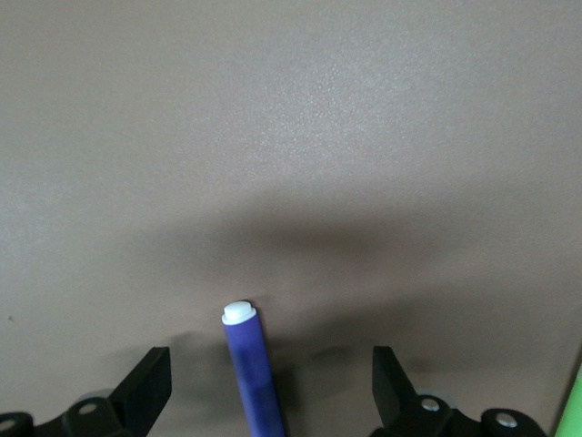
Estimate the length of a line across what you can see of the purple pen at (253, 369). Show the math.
True span ≈ 1.5 cm
Edge pixels: (236, 374), (270, 366)
Span in pixels = √((270 - 236)² + (374 - 366)²) = 35 px
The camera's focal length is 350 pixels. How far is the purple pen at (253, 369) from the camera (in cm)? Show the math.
Depth = focal length · true span / span in pixels = 350 · 1.5 / 35 = 15.0 cm
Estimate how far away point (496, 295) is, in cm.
14.6
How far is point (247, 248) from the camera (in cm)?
15.2
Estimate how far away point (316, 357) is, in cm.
15.7
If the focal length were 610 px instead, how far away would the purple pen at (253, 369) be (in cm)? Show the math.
Depth = focal length · true span / span in pixels = 610 · 1.5 / 35 = 26.1 cm
